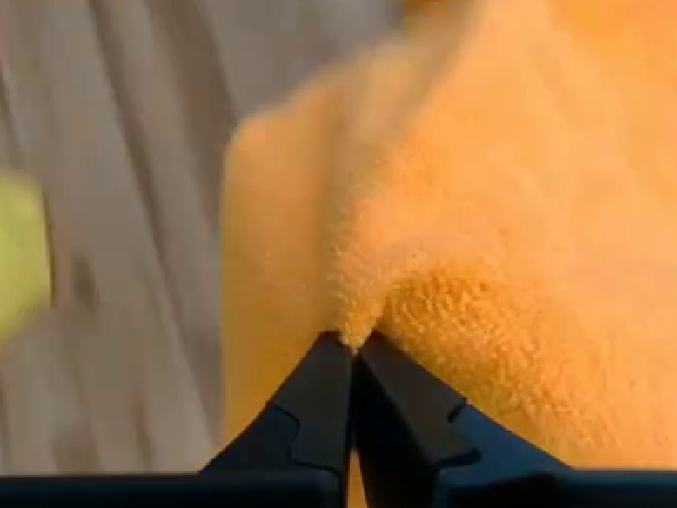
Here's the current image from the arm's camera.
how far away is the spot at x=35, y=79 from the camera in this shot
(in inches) approximately 16.4 in
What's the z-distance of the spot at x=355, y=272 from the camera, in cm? approximately 11.5 cm
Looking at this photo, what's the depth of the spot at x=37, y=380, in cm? approximately 41.6 cm
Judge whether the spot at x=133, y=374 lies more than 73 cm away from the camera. no
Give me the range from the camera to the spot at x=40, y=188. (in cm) approximately 41.5 cm
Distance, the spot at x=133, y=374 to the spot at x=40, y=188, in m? approximately 0.159 m
